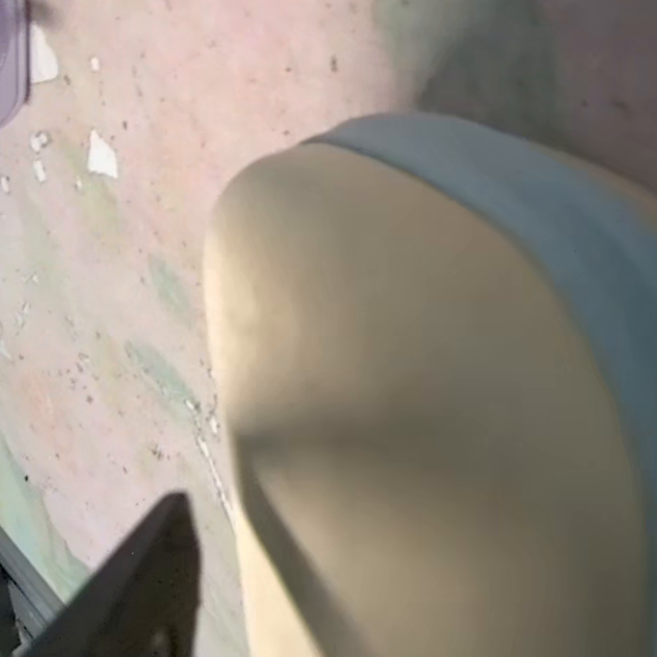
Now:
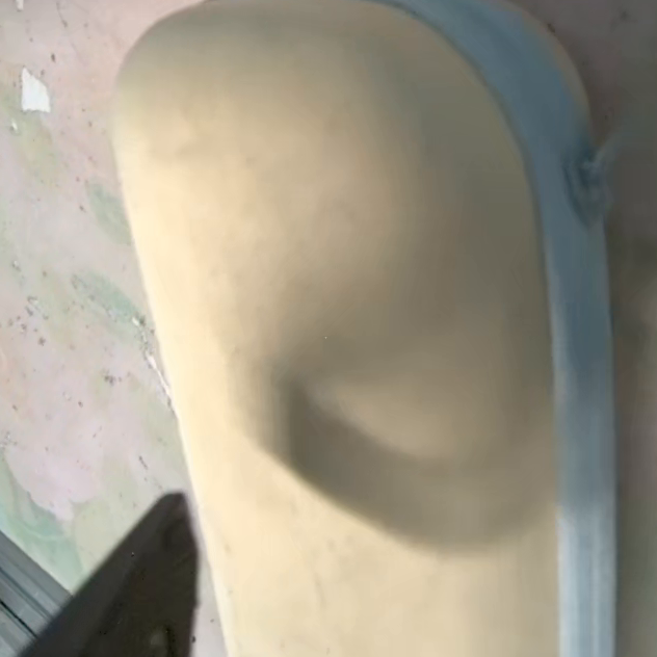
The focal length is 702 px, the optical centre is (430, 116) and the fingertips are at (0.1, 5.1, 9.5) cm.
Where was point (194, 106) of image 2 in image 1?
[266, 289]
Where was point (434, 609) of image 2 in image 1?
out of view
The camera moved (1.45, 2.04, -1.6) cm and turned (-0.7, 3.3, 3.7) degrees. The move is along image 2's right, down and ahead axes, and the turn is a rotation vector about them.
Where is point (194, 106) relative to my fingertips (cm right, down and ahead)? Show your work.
Same point in image 1: (266, 289)
Lens distortion: small
With the camera's turn undone = (266, 289) rotated by (0.7, -3.3, -3.7) degrees = (235, 294)
Disparity in y = 294 - 106 = 188 px
Pixels from centre = 294 - 116 = 178 px
Depth = (focal length · move down - pixels from centre · move ahead) / disparity = (702 · 2.04 - 178 · (-1.6)) / 188 = (1432.08 - (-284.8)) / 188 = 1716.88 / 188 = 9.1 cm
Right of the camera = (x - centre x) · depth / focal length = (194 - 430) · 9.1 / 702 = -3.1 cm
Down from the camera = (y - centre y) · depth / focal length = (106 - 116) · 9.1 / 702 = -0.1 cm
Offset = (right, down, depth) - fingertips = (-3.1, -0.1, 9.1) - (0.1, 5.1, 9.5) = (-3.2, -5.2, -0.4) cm
Between the fingers? no
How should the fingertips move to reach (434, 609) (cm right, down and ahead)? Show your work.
Same point in image 1: out of view, so can't triangulate
Depth ≈ 9.3 cm
Right of the camera ≈ 0.0 cm
Down from the camera ≈ 6.1 cm
Offset = (right, down, depth) - fingertips = (0.0, 6.1, 9.3) - (0.1, 5.1, 9.5) = (-0.1, 1.0, -0.2) cm
Between the fingers? yes
